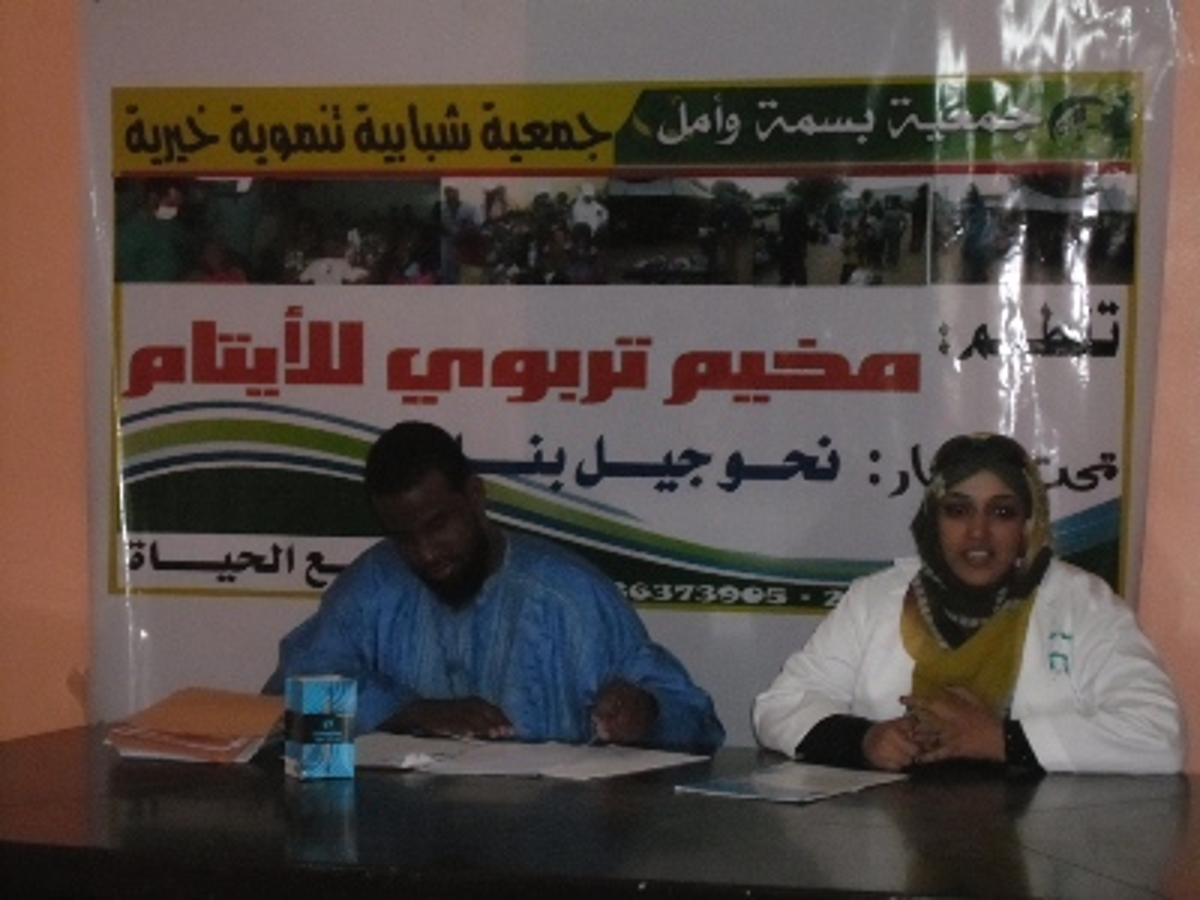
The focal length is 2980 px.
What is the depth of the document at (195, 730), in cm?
469.2
